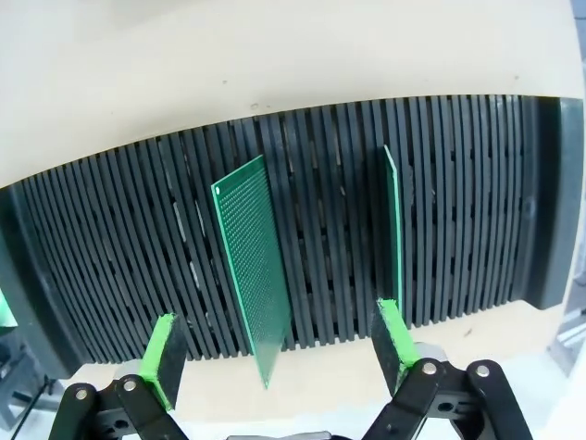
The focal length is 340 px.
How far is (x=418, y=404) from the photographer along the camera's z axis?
7.5 cm

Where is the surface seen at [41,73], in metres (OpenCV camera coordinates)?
(-0.199, -0.117, 0.192)

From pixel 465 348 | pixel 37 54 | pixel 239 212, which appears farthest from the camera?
pixel 465 348

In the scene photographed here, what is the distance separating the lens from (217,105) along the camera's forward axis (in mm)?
212

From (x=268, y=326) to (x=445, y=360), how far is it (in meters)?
0.12

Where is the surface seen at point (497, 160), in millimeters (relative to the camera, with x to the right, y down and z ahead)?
(148, -44, 209)

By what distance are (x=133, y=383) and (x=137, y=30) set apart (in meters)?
0.22

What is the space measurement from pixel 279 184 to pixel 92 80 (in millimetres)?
160

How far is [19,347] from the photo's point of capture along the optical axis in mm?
1265

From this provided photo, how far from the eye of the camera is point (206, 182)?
0.678 feet

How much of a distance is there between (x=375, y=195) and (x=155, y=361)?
6.49 inches

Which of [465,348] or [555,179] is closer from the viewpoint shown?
[555,179]

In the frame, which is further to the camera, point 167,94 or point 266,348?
point 167,94

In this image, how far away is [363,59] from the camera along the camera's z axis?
0.20 metres

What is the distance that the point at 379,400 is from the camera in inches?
11.97

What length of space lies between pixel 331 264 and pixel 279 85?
0.414ft

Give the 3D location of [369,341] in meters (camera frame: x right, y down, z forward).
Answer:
(0.068, 0.107, 0.276)

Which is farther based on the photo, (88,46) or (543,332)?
(543,332)

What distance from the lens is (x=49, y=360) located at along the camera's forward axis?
0.22 metres

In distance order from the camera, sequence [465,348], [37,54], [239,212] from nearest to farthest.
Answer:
[239,212] < [37,54] < [465,348]

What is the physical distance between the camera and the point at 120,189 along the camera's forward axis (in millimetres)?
204

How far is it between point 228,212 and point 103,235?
126 millimetres

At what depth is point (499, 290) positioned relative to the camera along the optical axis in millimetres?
242
